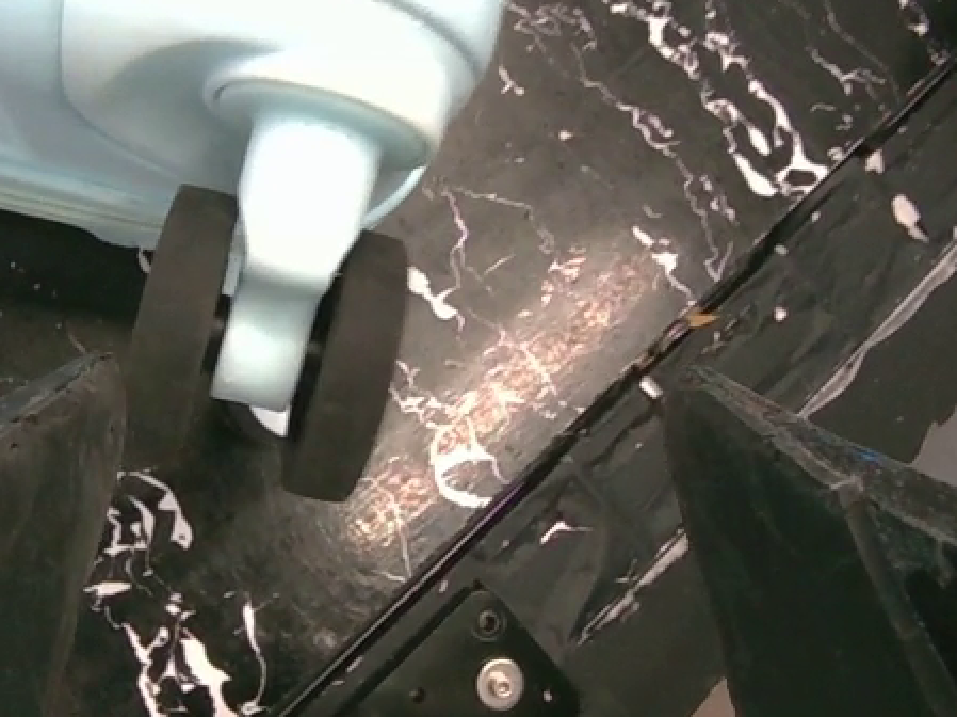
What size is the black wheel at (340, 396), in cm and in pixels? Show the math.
Physical size ≈ 5.0 cm
Edge pixels: (312, 498), (385, 237)
Apparent size = √((385 - 312)² + (498 - 237)²) = 271 px
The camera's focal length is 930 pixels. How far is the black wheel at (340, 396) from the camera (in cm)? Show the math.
Depth = focal length · physical size / apparent size = 930 · 5.0 / 271 = 17.2 cm
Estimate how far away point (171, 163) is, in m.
0.19
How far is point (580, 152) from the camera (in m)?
0.42
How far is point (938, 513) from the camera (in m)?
0.09
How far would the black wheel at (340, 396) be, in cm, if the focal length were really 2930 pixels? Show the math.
Depth = focal length · physical size / apparent size = 2930 · 5.0 / 271 = 54.1 cm
